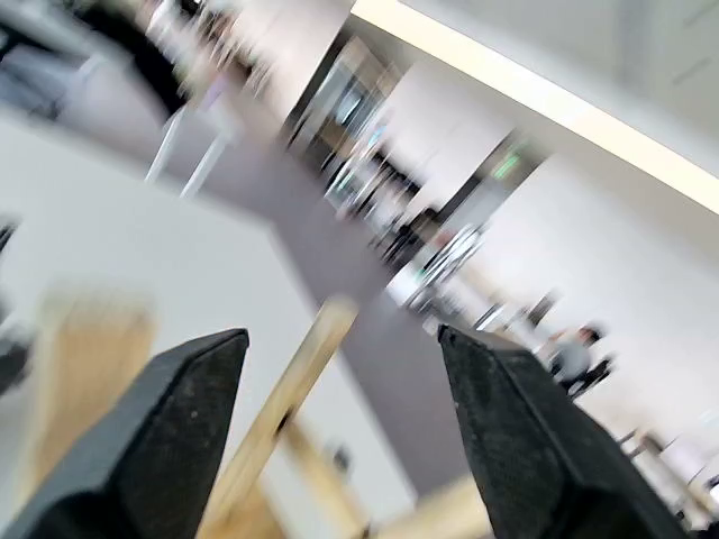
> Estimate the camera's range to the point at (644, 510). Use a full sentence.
From the viewpoint of this photo, the point at (644, 510) is 4.9 centimetres away.
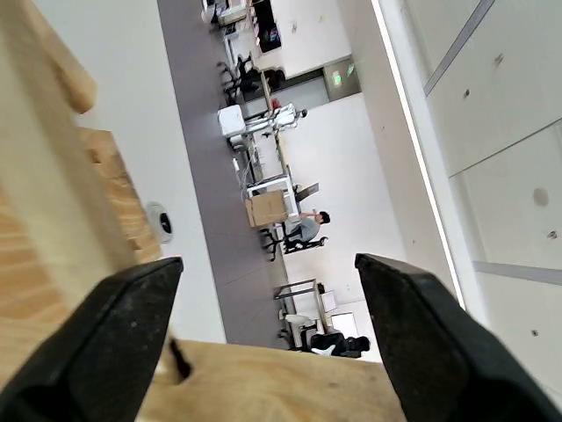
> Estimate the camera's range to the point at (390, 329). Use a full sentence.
From the viewpoint of this photo, the point at (390, 329) is 7.5 centimetres away.
